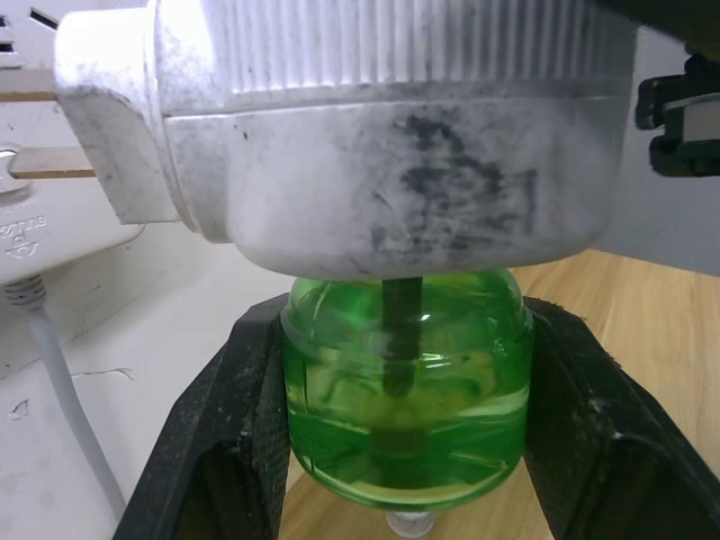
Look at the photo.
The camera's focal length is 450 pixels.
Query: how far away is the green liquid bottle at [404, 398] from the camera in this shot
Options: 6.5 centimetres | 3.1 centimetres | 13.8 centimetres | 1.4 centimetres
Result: 6.5 centimetres
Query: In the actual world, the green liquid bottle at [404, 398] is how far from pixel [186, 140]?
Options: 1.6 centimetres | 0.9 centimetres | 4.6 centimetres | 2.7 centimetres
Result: 4.6 centimetres
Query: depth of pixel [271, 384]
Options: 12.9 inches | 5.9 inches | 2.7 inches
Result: 2.7 inches
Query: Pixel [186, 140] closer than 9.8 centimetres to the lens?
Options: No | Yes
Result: Yes
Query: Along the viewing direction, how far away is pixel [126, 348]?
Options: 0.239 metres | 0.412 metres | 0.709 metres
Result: 0.239 metres
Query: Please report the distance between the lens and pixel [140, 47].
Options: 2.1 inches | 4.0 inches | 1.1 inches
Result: 2.1 inches
